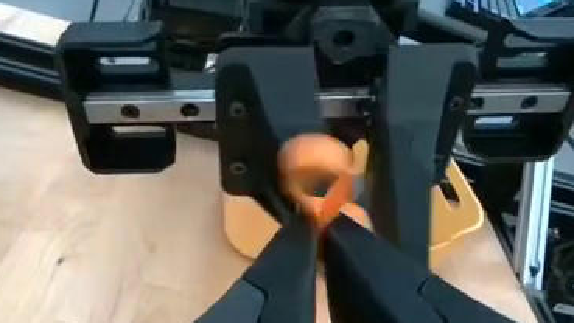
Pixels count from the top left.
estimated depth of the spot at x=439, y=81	16 centimetres
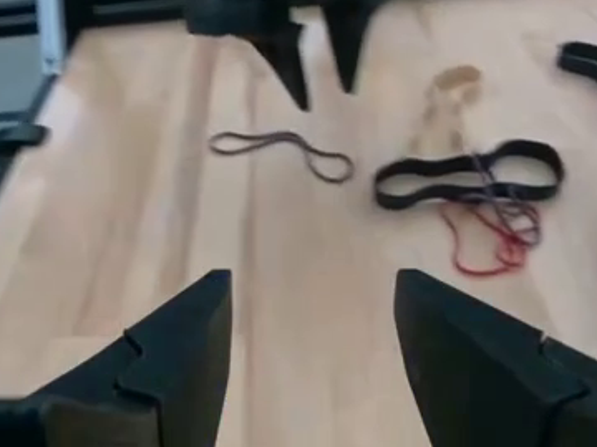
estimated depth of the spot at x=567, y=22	59 centimetres
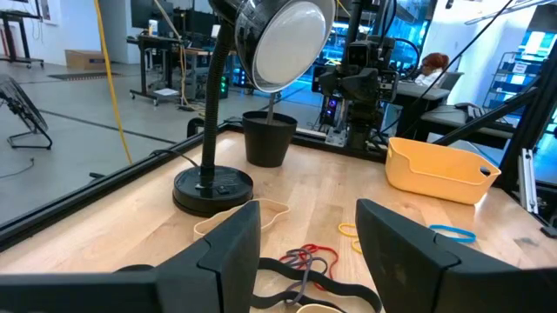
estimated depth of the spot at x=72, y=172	210 centimetres
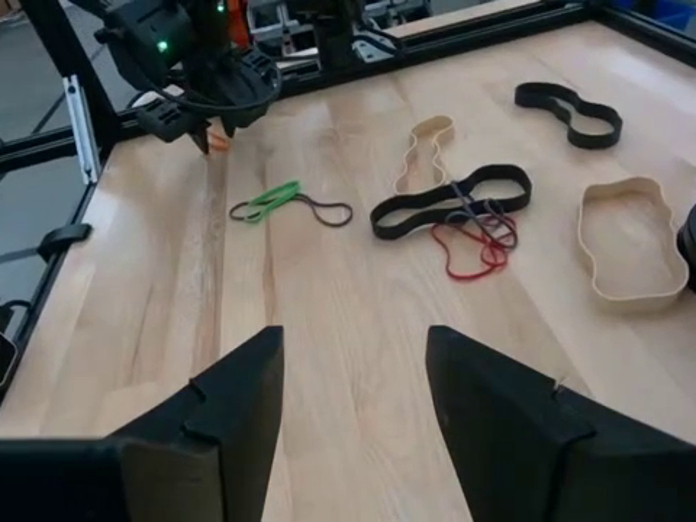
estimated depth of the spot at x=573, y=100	52 centimetres
